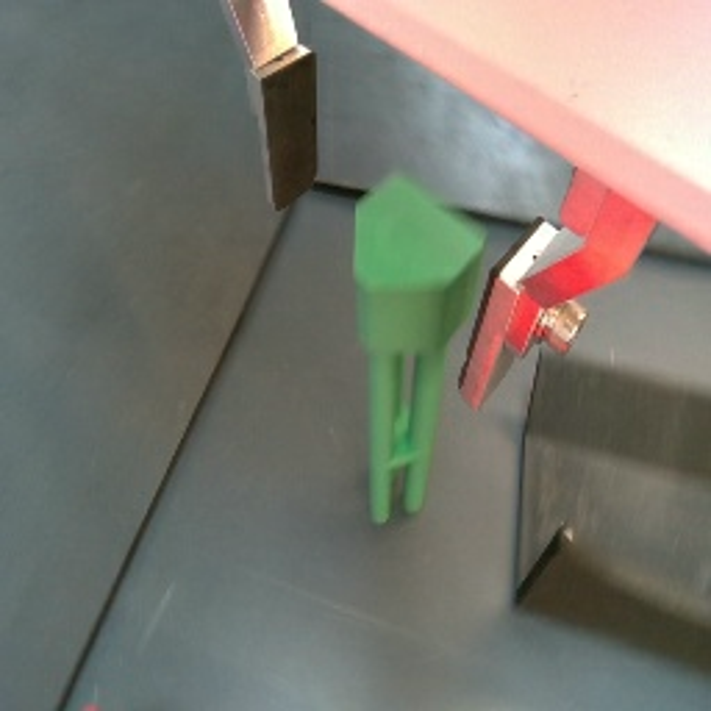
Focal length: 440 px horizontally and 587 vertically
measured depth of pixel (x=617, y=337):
0.30 m
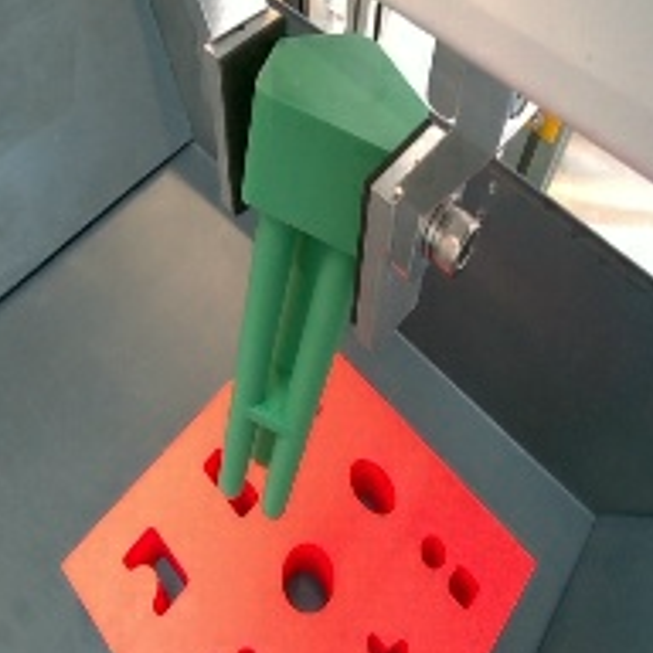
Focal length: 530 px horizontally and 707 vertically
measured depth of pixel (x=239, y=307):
0.50 m
